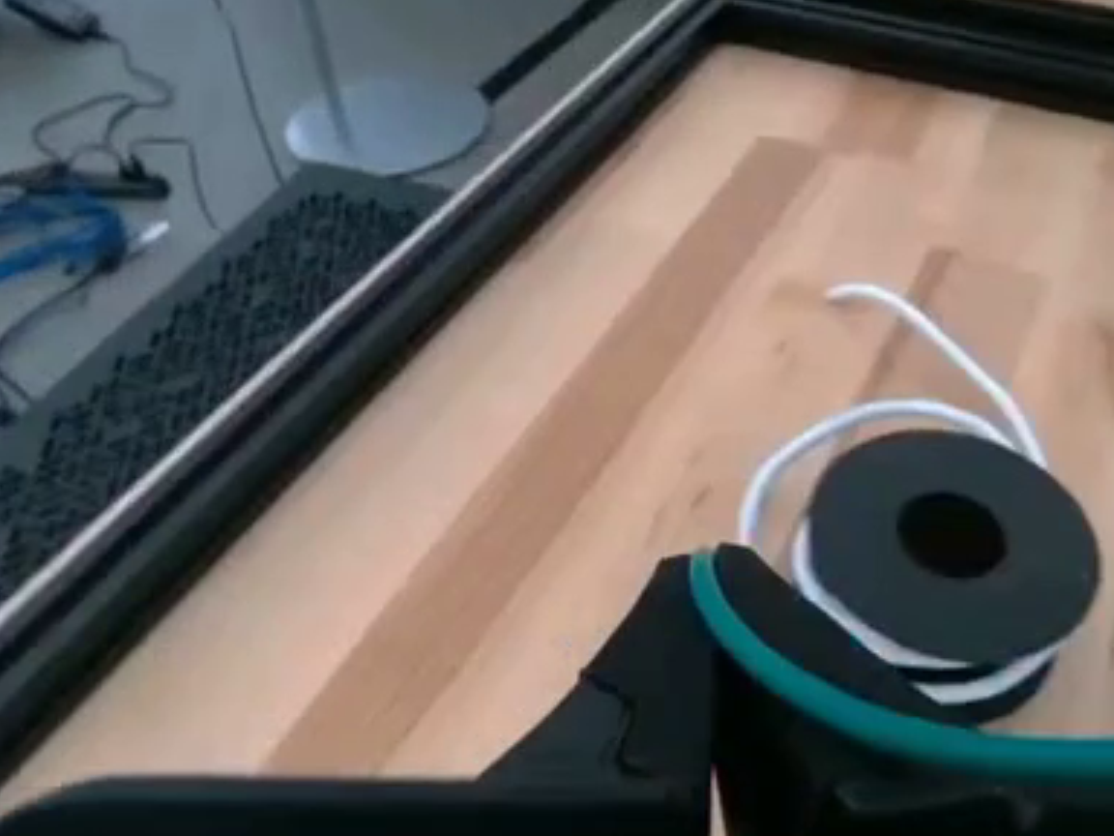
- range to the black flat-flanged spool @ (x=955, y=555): 23.1 cm.
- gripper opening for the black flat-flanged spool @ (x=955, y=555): 6.6 cm.
